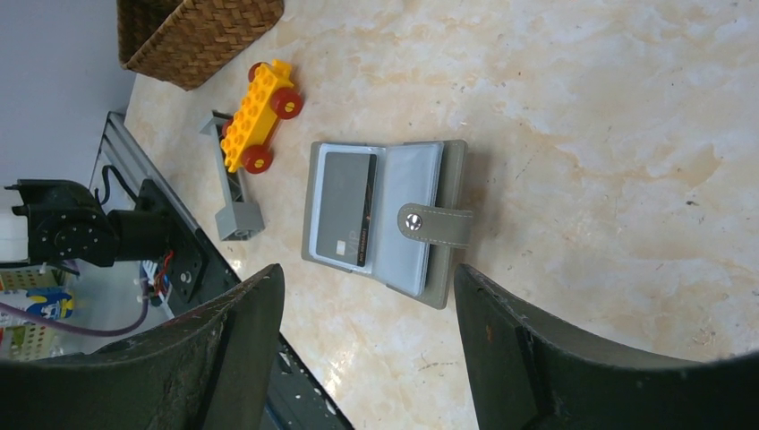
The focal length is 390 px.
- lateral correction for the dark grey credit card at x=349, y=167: left by 19 mm
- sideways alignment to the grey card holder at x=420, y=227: right by 27 mm
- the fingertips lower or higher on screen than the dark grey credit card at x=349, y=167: lower
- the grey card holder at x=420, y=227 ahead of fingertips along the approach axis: 59 mm
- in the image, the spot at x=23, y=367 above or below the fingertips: below
